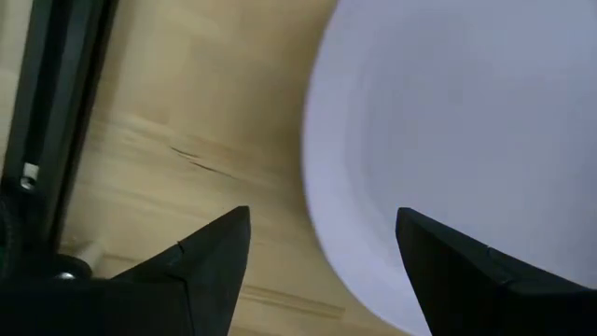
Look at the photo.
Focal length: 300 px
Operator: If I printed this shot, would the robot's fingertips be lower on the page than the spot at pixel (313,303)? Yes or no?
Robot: No.
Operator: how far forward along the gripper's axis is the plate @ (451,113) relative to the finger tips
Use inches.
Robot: ~3.0 inches.
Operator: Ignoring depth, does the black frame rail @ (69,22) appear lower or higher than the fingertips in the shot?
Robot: Higher.
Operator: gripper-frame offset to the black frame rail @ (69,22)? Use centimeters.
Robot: Left: 10.1 centimeters / up: 7.0 centimeters / forward: 3.4 centimeters.
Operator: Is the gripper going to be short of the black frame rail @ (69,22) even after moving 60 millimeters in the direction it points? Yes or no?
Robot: No.
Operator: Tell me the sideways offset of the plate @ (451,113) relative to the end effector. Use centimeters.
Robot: Right: 7.5 centimeters.
